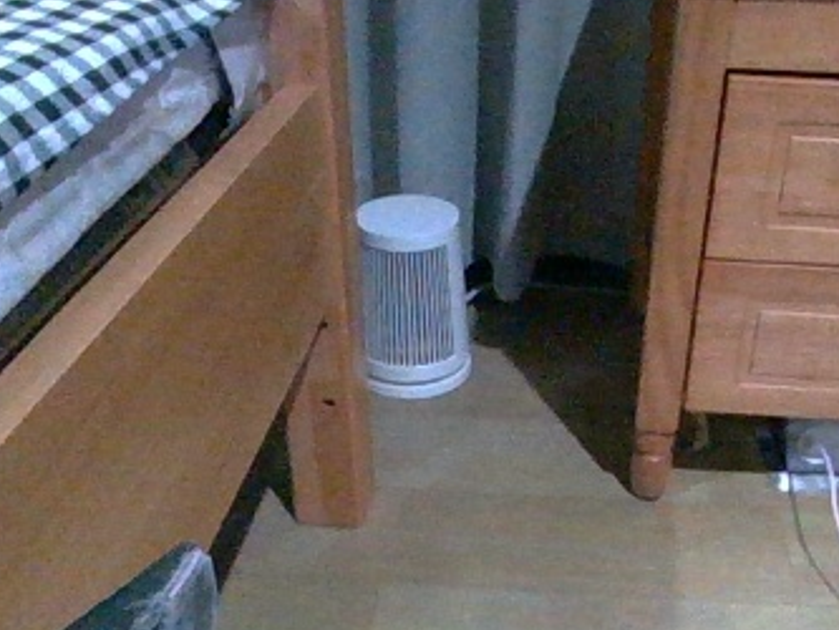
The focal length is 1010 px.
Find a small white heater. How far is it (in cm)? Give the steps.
Location: (414, 311)
Opposite edges: (408, 194), (421, 396)
Apparent size = √((421 - 408)² + (396 - 194)²) = 202 px
Actual size ≈ 19.9 cm
Distance = focal length · actual size / apparent size = 1010 · 19.9 / 202 = 99.5 cm
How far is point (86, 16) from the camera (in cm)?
45.1
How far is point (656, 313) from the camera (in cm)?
86.3
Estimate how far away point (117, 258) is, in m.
0.438
